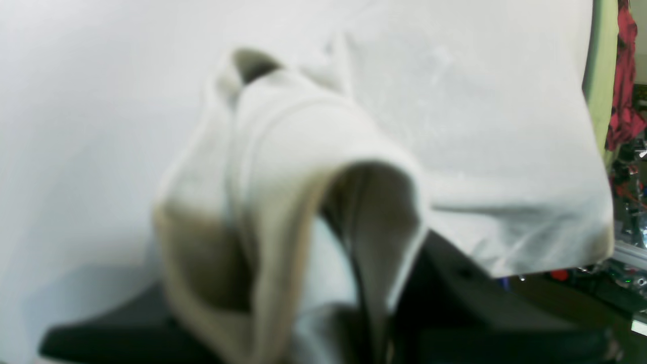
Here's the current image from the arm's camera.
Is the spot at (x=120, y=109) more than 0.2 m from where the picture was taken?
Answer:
no
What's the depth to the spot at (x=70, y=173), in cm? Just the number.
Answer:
7.0
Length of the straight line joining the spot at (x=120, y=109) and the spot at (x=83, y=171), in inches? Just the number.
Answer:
0.7
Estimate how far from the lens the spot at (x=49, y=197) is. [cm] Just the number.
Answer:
6.8
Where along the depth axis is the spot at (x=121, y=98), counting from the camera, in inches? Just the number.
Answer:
2.9
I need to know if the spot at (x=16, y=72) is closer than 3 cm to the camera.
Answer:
no
